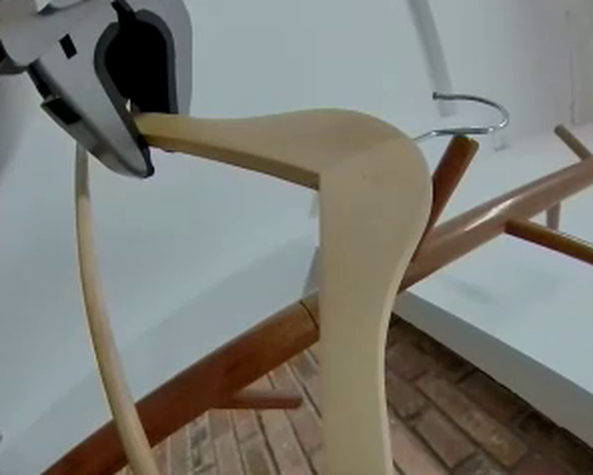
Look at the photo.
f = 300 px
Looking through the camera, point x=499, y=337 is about 12 inches away.
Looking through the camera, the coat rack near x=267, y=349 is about 7 inches away.
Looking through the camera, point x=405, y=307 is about 21 inches away.
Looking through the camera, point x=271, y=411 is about 22 inches away.
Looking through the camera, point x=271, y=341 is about 7 inches away.
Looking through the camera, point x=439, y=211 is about 7 inches away.
